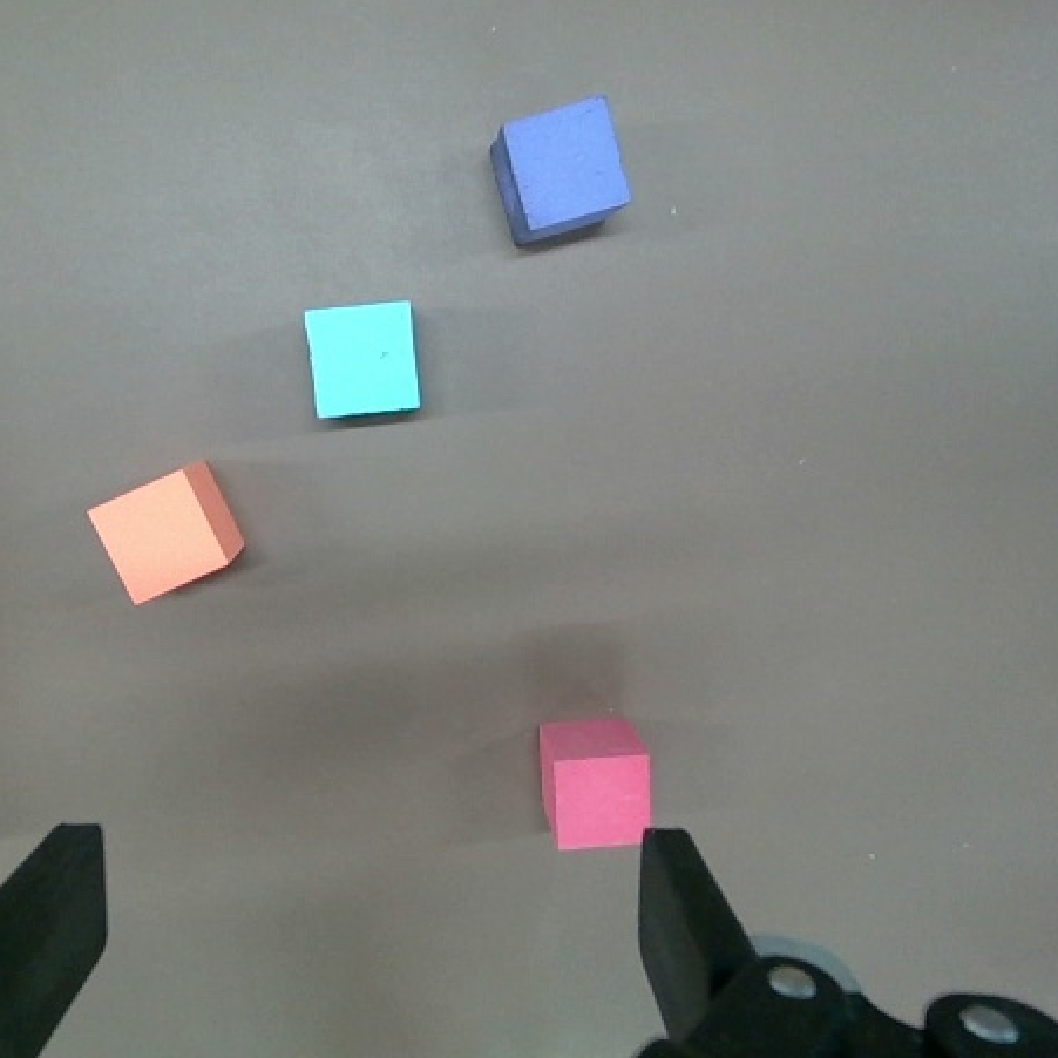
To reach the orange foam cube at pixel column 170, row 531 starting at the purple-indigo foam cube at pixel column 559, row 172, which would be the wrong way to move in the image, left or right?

right

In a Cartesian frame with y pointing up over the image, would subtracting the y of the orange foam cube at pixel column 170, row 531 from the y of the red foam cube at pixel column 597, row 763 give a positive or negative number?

negative

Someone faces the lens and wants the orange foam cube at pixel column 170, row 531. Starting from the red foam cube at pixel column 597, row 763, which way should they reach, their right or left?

right

